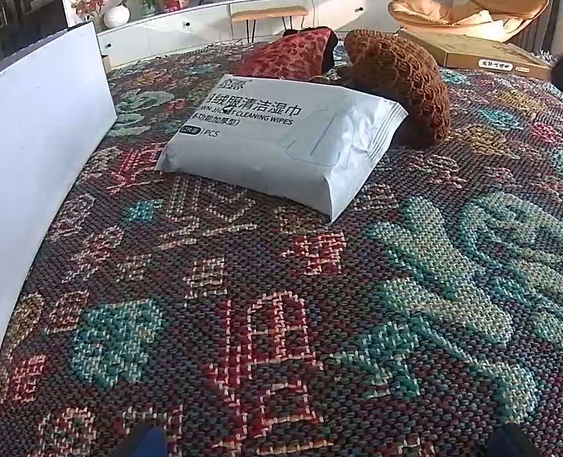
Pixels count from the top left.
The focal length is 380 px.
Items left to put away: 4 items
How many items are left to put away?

There are 4 items left to put away.

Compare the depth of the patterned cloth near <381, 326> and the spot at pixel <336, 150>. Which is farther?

Farther: the spot at pixel <336, 150>

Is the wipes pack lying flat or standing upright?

The wipes pack is lying down, propped at a slight tilt.

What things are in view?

A white pack of cleaning wipes, a brown knitted item, a red patterned item, a flat box, a white panel, a small stool and white cabinets are in view, with a patterned woven fabric underneath.

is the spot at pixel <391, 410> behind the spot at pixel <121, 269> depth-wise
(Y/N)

N

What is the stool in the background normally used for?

It is normally used for sitting on.

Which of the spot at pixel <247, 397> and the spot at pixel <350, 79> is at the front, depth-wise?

the spot at pixel <247, 397>

